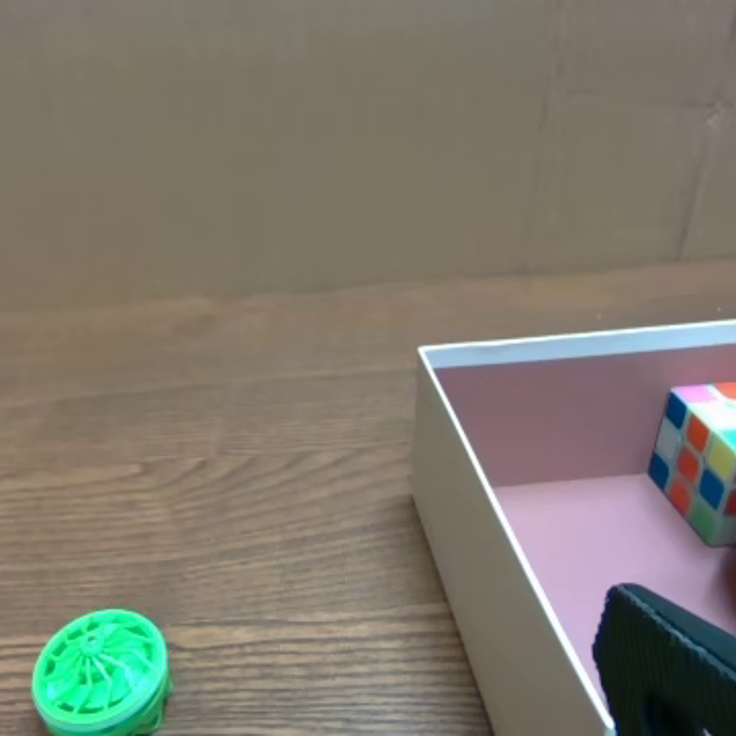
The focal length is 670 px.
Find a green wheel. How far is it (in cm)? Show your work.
Location: (101, 683)
Endpoints: (33, 672), (168, 672)
Span in pixels = 168 - 33 = 135 px
Actual span ≈ 5.3 cm
Distance = focal length × actual span / span in pixels = 670 × 5.3 / 135 = 26.3 cm
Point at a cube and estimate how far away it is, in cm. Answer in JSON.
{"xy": [722, 416], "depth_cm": 31.0}
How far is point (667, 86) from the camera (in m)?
0.532
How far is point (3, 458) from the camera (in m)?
0.416
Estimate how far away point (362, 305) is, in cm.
57.3
